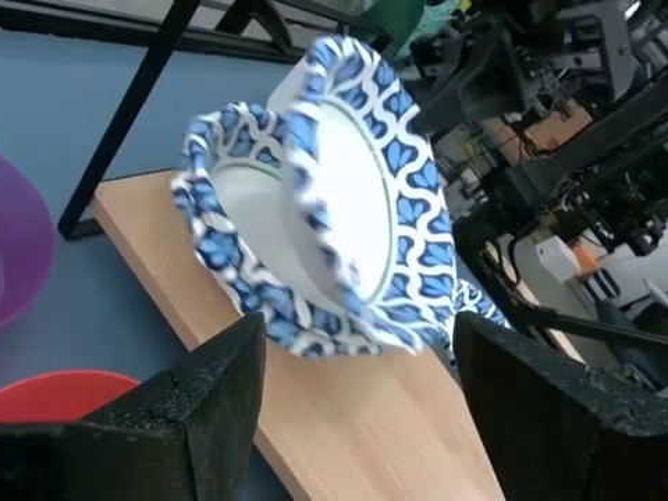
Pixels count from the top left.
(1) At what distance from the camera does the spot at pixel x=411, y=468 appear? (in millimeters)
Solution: roughly 305 millimeters
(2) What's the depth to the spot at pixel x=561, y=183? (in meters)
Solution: roughly 0.614 meters
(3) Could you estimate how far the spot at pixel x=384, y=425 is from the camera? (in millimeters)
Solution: roughly 312 millimeters
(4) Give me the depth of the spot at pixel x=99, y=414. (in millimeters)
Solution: roughly 59 millimeters
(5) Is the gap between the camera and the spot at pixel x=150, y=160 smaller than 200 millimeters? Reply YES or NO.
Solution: NO
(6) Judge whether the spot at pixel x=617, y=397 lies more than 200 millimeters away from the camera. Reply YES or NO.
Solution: NO
